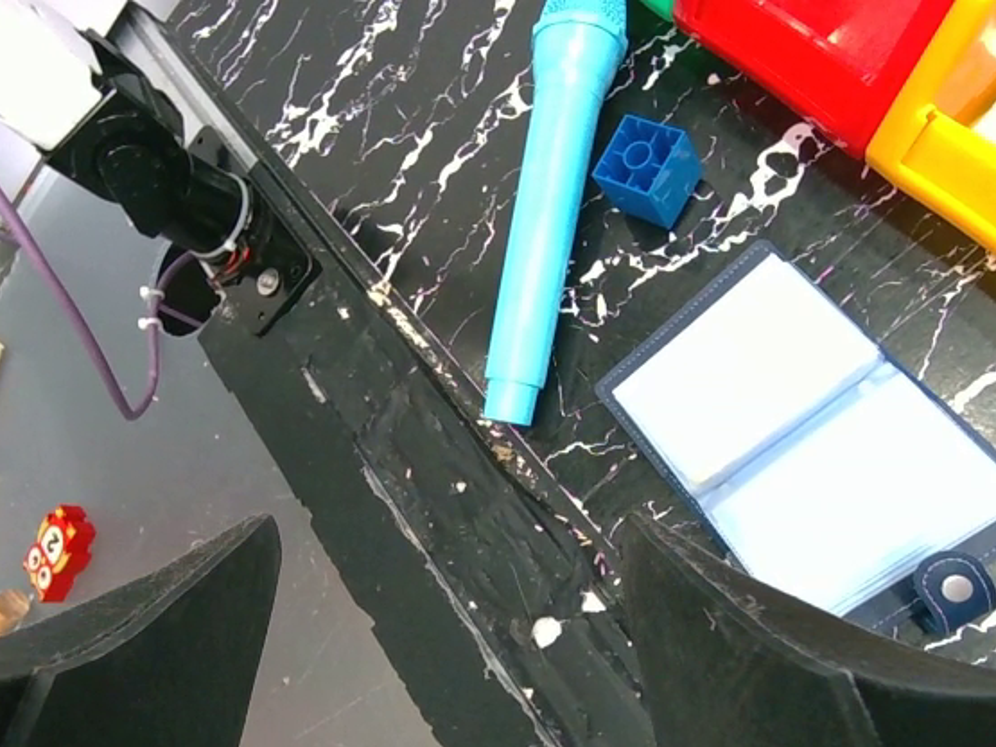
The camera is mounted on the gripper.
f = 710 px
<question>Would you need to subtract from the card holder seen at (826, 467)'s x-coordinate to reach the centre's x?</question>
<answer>Yes.</answer>
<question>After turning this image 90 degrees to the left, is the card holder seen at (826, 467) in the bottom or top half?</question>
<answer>Top.</answer>
